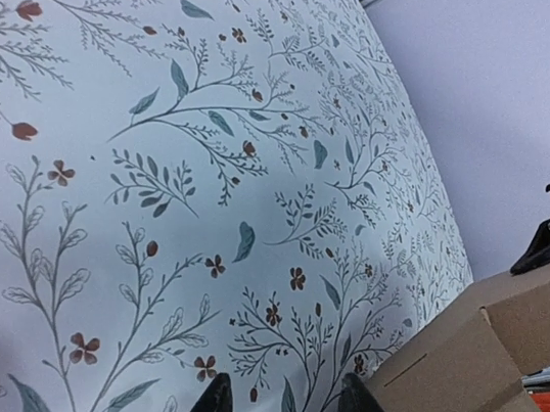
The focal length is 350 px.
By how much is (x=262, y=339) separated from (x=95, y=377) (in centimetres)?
9.9

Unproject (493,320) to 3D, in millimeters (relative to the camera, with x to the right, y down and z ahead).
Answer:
(104, 55, 137)

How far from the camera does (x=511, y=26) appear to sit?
53.6cm

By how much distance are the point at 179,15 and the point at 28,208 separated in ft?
0.571

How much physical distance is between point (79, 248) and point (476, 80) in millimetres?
750

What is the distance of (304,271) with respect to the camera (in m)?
0.239

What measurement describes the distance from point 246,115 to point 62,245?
158mm

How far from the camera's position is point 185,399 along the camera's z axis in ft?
0.475

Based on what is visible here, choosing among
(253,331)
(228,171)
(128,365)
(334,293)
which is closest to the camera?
(128,365)

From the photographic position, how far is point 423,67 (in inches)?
26.49

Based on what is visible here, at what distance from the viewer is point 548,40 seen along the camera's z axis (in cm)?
49.7

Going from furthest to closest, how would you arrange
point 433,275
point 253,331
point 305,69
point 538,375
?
1. point 538,375
2. point 433,275
3. point 305,69
4. point 253,331

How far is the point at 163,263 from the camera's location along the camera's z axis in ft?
0.529

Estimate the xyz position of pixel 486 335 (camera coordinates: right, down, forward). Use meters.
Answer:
(0.090, 0.055, 0.123)

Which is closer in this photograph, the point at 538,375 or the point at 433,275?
the point at 433,275

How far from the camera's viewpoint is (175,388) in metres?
0.143

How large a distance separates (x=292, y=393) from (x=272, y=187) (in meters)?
0.137

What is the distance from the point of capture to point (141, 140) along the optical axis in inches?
6.76

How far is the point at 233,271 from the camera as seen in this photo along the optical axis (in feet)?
0.632

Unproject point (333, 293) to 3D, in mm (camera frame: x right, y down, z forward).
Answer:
(45, 67, 257)

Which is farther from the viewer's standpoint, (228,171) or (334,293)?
(334,293)

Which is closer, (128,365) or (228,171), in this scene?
(128,365)

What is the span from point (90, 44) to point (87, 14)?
23 mm
